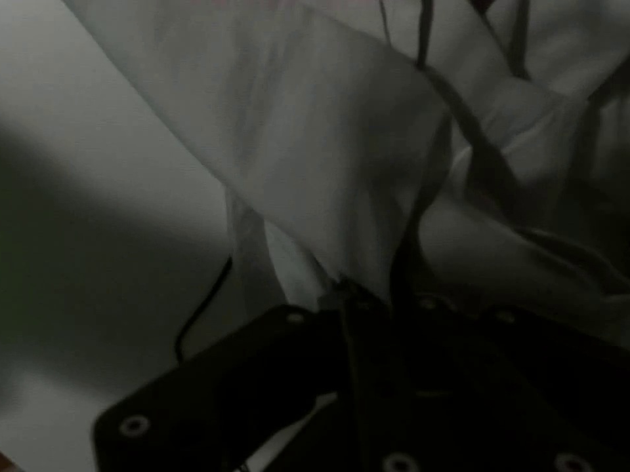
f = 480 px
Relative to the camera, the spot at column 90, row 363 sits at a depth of 34.1 cm.
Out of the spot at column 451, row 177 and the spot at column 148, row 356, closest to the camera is the spot at column 451, row 177.
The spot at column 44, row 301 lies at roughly 31.7 cm from the camera.
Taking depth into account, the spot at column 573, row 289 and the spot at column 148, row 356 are 28.2 cm apart.
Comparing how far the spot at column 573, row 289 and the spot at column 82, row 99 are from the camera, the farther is the spot at column 82, row 99.
